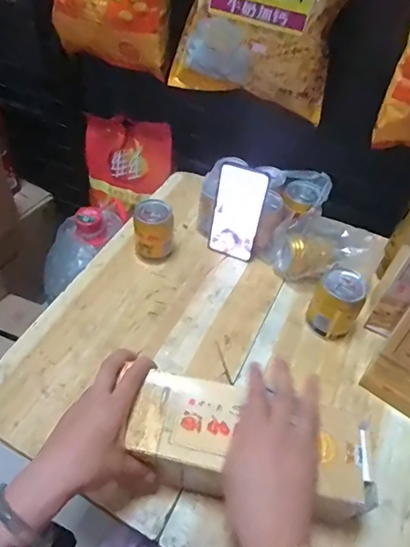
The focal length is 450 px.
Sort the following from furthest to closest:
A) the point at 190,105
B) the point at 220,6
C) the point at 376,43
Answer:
the point at 190,105 > the point at 376,43 > the point at 220,6

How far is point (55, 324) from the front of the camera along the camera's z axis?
64.5 cm

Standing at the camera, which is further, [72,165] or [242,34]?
[72,165]

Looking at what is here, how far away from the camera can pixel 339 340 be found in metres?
0.67

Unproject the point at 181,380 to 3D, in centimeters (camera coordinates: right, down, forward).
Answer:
(-2.8, 11.8, 51.0)

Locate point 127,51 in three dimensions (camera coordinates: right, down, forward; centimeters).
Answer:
(-14.4, -41.2, 78.3)

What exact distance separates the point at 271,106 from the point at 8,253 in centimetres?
73.0

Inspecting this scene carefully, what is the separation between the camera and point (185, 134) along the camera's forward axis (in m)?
0.91

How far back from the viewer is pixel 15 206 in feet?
3.46

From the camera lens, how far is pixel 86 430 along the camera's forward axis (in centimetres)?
42.4

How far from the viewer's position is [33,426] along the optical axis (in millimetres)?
556

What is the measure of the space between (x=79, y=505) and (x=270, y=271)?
0.65 m

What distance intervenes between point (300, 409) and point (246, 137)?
573mm

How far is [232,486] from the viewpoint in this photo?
42.3 centimetres

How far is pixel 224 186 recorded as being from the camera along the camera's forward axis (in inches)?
27.11

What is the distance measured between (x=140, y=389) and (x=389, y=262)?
42.7 centimetres

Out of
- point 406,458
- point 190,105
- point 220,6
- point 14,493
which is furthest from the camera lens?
point 190,105

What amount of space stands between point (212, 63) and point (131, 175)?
0.36 metres

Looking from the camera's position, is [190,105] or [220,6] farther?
[190,105]

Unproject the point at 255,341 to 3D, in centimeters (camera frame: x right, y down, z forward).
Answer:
(6.9, 9.4, 65.3)

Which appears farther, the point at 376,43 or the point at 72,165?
the point at 72,165

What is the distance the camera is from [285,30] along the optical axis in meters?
0.65

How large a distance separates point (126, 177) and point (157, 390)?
0.64 metres
